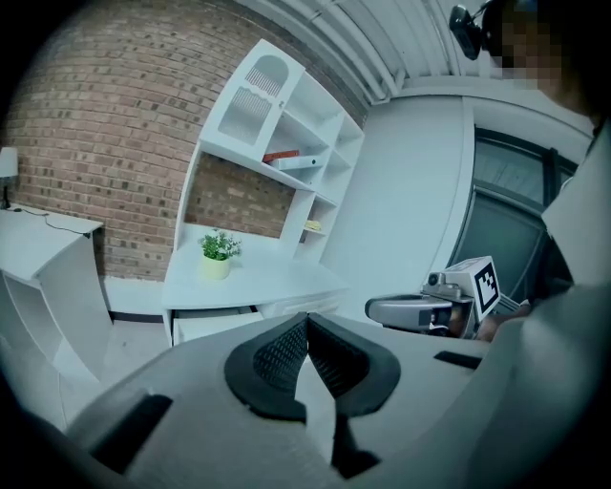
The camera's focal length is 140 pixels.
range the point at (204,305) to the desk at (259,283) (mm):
256
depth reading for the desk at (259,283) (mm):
600
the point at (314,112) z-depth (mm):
888
